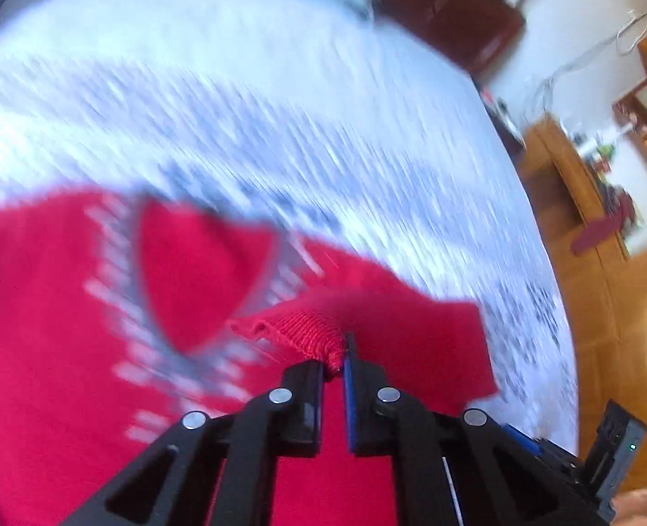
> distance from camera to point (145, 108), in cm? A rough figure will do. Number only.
23
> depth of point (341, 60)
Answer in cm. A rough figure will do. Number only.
45
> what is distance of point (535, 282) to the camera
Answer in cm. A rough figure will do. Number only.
45
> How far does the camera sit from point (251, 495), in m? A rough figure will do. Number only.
0.04
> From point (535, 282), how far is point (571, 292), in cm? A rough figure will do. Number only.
119
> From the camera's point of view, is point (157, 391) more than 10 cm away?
Yes
